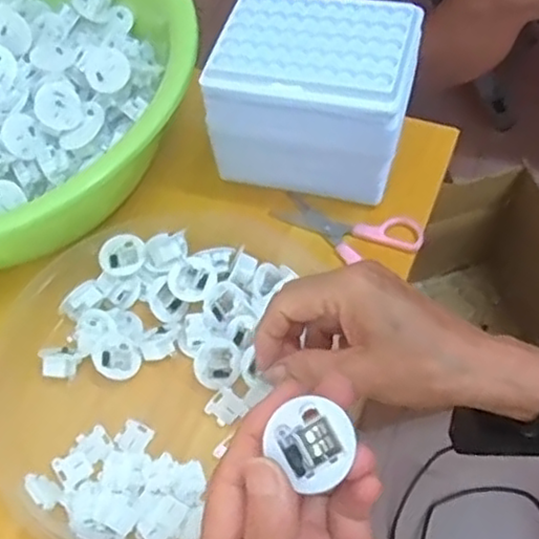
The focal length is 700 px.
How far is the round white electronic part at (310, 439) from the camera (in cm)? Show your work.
Edge pixels: (309, 394), (309, 496)
Real size ≈ 3.6 cm
Size in pixels = 496 - 394 = 102 px
Distance from the camera = focal length * real size / size in pixels = 700 * 3.6 / 102 = 24.7 cm
